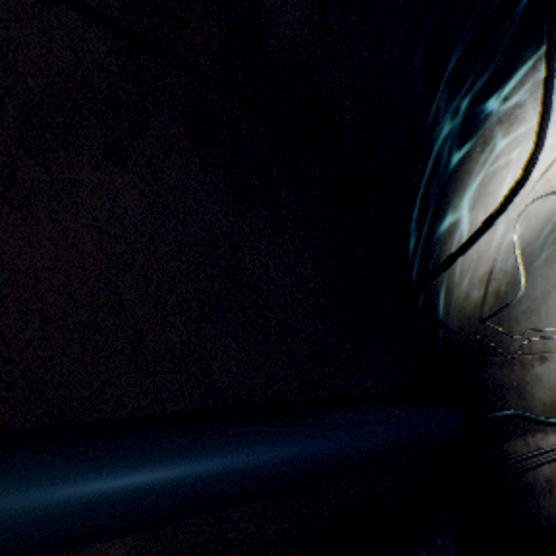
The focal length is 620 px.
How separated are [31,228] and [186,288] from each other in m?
0.25

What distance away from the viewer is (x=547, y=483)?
22.9ft

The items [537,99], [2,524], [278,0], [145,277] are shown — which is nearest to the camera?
[2,524]

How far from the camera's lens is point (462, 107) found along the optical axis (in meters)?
3.66

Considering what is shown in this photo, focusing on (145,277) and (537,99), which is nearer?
(145,277)

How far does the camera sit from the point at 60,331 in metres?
0.73

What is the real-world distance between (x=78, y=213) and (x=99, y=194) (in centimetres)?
5

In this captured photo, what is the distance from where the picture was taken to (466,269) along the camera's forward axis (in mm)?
5822

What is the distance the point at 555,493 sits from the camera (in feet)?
23.0

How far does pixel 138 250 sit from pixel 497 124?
4.25 meters

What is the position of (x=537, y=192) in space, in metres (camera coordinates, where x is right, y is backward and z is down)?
(2.46, -6.15, -0.78)

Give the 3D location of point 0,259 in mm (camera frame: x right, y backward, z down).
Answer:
(-324, -706, -18)

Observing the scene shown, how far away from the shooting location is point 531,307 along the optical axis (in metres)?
7.46

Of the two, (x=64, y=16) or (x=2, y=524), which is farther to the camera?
(x=64, y=16)

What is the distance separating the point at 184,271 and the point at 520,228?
6.09 metres

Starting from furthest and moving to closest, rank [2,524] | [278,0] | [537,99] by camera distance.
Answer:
[537,99], [278,0], [2,524]

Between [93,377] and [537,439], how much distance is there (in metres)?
7.36

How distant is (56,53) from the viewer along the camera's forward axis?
81 cm

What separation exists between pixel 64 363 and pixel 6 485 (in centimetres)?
20

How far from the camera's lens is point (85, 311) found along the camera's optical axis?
751 millimetres

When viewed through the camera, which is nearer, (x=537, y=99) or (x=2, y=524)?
(x=2, y=524)

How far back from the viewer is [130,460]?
2.09ft

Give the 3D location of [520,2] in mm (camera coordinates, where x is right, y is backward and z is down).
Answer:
(1208, -3325, -1365)
